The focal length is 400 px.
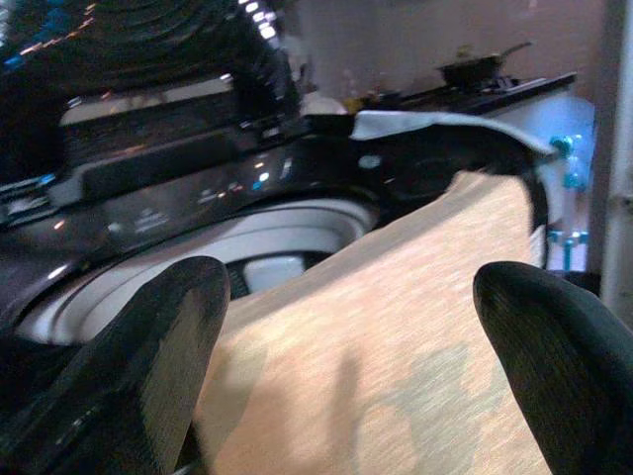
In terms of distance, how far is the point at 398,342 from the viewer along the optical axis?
10.35 inches

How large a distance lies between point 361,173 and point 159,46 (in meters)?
0.311

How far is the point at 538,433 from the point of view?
7.9 cm

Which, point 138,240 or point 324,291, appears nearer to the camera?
point 324,291

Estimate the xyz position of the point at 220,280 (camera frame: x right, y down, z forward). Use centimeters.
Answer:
(-2.5, 1.0, 10.0)

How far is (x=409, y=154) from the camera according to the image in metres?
0.481

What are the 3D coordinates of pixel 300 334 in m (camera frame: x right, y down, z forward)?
(-0.012, 0.054, 0.226)

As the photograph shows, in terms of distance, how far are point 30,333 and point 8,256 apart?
100 mm

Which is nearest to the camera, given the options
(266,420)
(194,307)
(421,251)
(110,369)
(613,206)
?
(110,369)

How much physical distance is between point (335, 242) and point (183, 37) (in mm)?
362

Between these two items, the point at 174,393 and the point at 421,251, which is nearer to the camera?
the point at 174,393

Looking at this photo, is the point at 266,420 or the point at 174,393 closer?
the point at 174,393

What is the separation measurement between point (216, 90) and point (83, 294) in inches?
14.02

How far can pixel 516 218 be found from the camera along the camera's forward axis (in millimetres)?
348

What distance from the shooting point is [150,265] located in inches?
26.58

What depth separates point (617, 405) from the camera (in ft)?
0.188

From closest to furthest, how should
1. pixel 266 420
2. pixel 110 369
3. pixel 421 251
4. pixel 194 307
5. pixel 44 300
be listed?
1. pixel 110 369
2. pixel 194 307
3. pixel 266 420
4. pixel 421 251
5. pixel 44 300

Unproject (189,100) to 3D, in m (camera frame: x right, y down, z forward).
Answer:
(-0.187, -0.198, 0.570)

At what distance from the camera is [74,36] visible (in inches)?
18.22

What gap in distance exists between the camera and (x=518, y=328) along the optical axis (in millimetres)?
84

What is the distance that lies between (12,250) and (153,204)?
0.181 m

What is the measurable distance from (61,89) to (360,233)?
0.409m

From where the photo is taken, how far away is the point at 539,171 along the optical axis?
15.01 inches
